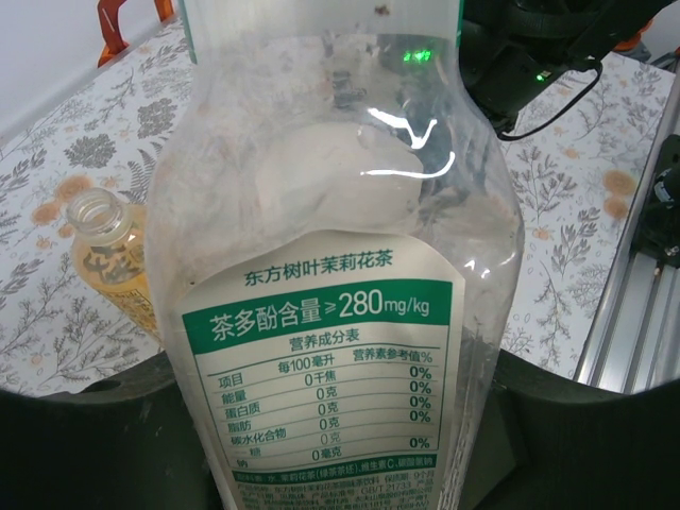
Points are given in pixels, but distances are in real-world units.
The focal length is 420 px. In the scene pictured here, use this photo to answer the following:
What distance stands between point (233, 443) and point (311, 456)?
0.014m

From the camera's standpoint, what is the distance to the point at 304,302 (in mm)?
65

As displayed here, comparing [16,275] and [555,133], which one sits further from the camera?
[555,133]

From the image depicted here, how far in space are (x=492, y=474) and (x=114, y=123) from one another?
60.7 centimetres

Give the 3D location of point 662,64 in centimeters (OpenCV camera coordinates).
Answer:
(52.7, -30.9, 66.6)

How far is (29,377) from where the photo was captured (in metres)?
0.388

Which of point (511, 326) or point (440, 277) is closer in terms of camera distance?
point (440, 277)

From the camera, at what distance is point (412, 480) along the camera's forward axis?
7.8 cm

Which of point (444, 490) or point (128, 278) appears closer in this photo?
point (444, 490)

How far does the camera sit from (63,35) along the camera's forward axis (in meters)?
0.565

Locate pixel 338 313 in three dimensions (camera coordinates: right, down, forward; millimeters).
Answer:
(0, 9, 66)

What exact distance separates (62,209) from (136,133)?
0.134m

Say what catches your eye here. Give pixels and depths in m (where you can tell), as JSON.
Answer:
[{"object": "slim clear bottle", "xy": [340, 213]}, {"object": "amber bottle", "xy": [106, 255], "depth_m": 0.245}]

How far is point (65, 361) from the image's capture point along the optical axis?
39.5cm

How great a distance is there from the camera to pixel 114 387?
2.87 inches

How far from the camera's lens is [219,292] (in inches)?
2.50

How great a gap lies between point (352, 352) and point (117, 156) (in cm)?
54.5

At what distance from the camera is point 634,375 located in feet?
1.306
